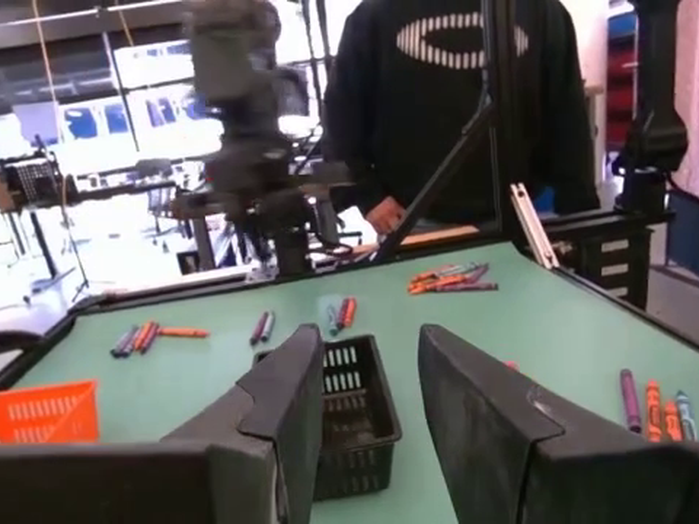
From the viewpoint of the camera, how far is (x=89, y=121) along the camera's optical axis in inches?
127.53

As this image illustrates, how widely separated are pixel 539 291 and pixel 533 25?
1.608 feet

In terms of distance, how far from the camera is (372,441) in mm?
309

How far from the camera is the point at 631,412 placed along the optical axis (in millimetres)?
383

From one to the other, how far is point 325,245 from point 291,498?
0.792 meters

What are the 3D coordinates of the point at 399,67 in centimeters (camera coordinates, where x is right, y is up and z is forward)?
(9.2, 35.8, 87.4)

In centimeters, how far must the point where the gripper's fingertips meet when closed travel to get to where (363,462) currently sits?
23.6

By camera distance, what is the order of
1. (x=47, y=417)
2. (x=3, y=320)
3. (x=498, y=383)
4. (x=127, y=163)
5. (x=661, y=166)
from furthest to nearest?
(x=127, y=163), (x=3, y=320), (x=661, y=166), (x=47, y=417), (x=498, y=383)

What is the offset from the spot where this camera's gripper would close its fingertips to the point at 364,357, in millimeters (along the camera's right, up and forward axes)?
(9, -70, 336)

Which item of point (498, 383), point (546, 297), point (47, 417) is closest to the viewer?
point (498, 383)

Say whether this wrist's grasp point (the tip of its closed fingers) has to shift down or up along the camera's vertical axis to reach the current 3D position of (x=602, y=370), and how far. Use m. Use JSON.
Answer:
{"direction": "down", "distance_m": 0.083}

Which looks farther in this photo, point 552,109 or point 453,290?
point 552,109

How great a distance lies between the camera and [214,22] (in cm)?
36.7

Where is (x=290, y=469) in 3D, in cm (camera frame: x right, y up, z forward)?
(-0.8, -2.9, 6.6)

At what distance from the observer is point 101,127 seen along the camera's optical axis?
3.267 meters

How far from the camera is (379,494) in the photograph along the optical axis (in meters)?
0.342

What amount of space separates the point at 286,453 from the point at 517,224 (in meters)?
0.798

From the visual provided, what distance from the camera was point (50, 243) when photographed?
3.348m

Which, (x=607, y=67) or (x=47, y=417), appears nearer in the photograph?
(x=47, y=417)

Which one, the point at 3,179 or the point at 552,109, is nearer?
the point at 552,109

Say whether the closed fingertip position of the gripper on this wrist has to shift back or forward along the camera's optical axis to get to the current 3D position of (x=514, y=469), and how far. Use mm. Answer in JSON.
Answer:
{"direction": "back", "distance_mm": 47}

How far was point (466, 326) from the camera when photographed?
1.862ft

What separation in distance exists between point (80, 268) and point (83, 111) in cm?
110.7

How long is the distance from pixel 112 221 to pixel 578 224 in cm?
331.5

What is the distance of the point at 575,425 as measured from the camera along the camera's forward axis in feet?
0.205

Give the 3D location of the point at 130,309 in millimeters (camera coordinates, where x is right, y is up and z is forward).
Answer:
(-358, -77, 751)
